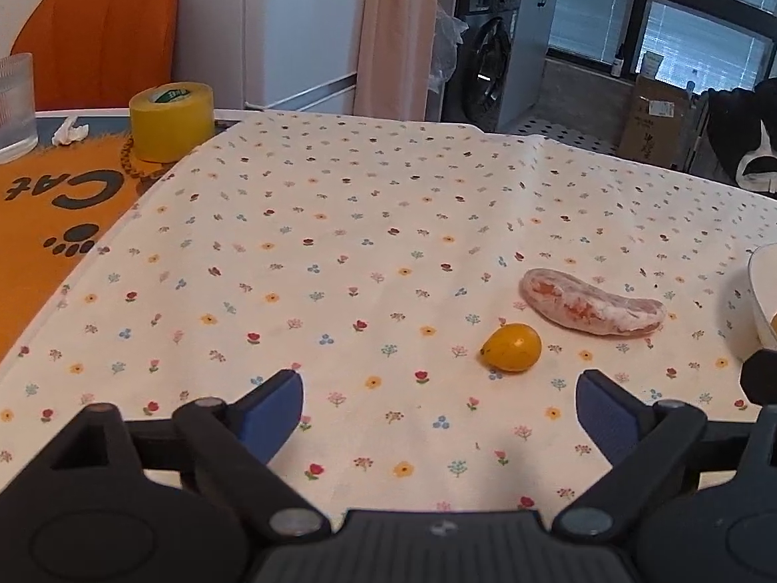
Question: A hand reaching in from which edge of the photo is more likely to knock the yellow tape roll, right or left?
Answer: left

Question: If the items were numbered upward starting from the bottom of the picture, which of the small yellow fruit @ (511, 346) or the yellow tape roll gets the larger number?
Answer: the yellow tape roll

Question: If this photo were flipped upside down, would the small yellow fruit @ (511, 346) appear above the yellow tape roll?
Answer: yes

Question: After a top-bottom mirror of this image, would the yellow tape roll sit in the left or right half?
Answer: left

